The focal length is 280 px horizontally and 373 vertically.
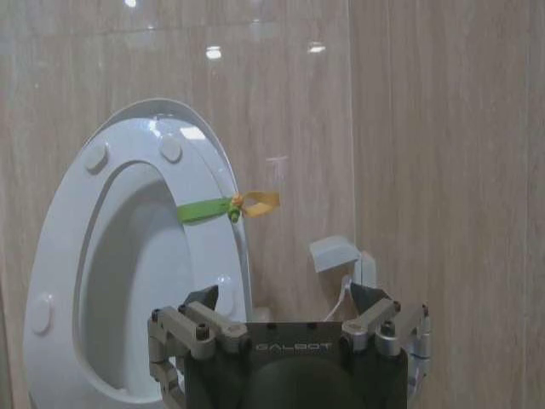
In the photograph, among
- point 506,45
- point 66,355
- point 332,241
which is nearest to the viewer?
point 506,45

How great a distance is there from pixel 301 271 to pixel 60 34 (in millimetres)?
822

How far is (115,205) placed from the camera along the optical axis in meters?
0.494

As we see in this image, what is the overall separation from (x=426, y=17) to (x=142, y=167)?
0.544m

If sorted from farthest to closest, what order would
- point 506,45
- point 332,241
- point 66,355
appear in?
point 332,241 → point 66,355 → point 506,45

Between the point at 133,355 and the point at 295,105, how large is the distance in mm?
579

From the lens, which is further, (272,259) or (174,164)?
(272,259)

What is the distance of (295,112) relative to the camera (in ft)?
2.466

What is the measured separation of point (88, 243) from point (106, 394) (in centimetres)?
18.9

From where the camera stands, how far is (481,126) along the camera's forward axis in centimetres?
36.2

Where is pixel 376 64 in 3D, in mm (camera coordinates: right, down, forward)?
(251, -266, 680)

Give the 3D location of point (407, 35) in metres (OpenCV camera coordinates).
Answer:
(0.264, -0.258, 0.546)

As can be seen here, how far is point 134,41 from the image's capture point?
0.751 meters

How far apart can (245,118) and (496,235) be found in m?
0.581

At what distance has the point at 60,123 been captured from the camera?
2.446 ft

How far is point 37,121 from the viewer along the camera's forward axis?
2.449 ft

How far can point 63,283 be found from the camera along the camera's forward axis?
1.458 ft

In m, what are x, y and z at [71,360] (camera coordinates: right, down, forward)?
(-0.326, 0.183, 0.436)

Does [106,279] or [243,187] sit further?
[243,187]

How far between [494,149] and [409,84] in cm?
23.8

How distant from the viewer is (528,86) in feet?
0.976

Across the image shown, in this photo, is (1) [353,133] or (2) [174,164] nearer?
(2) [174,164]

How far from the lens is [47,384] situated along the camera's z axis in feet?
1.424
